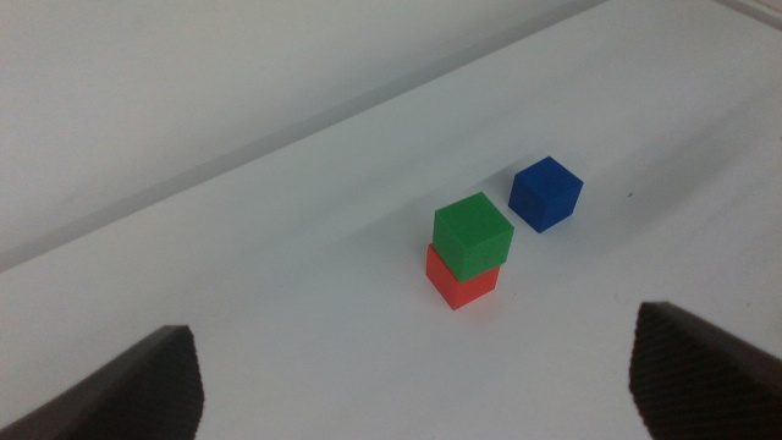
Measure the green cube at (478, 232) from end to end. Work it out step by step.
True size ≈ 6.9 cm
Opposite edges: (437, 251), (506, 220)
Size in the image = √((506 - 437)² + (251 - 220)²) = 76 px
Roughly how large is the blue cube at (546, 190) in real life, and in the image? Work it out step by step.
True size ≈ 6.7 cm
Opposite edges: (522, 218), (566, 169)
Size in the image = √((566 - 522)² + (218 - 169)²) = 66 px
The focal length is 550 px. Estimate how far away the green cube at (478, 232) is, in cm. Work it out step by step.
Distance from the camera = focal length × true size / size in the image = 550 × 6.9 / 76 = 49.9 cm
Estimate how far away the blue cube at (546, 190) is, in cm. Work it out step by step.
Distance from the camera = focal length × true size / size in the image = 550 × 6.7 / 66 = 55.8 cm
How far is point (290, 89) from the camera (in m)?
0.706
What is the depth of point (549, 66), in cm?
75.6
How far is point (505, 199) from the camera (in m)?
0.610
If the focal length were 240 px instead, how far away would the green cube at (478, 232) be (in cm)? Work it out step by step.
Distance from the camera = focal length × true size / size in the image = 240 × 6.9 / 76 = 21.8 cm
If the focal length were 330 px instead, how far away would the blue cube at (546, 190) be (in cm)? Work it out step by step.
Distance from the camera = focal length × true size / size in the image = 330 × 6.7 / 66 = 33.5 cm
